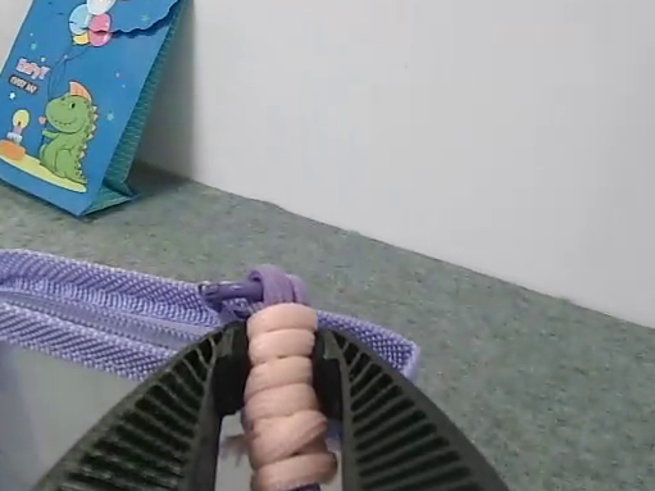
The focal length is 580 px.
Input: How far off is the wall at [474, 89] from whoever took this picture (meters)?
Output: 0.507 meters
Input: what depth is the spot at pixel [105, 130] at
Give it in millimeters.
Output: 593 millimeters
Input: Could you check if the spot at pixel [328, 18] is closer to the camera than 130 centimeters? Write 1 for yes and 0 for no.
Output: 1
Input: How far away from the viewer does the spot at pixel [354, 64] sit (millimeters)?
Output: 547 millimeters
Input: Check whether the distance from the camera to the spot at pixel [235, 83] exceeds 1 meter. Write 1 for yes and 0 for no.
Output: 0
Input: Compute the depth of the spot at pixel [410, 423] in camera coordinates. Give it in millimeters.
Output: 96 millimeters
